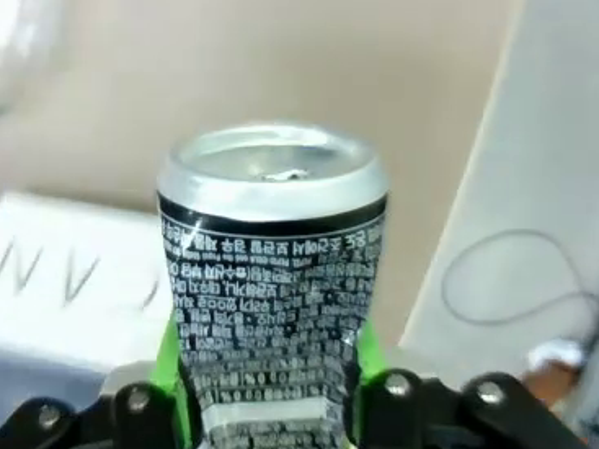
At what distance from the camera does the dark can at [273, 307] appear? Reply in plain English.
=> The depth of the dark can at [273, 307] is 115 mm.
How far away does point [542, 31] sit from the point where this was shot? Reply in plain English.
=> The distance between the camera and point [542, 31] comes out to 1198 mm.
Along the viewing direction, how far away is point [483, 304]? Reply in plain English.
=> The distance from the camera to point [483, 304] is 1425 mm.
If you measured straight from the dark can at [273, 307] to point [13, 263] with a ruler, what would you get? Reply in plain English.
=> The distance of the dark can at [273, 307] from point [13, 263] is about 246 mm.
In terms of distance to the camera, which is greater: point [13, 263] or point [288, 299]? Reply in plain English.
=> Comparing point [288, 299] and point [13, 263], the more distant object is point [13, 263].
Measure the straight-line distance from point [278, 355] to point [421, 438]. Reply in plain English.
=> distance from point [278, 355] to point [421, 438] is roughly 34 mm
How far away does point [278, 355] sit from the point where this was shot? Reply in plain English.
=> From the viewpoint of this photo, point [278, 355] is 118 mm away.
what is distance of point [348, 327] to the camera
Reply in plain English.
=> The distance between the camera and point [348, 327] comes out to 120 mm.
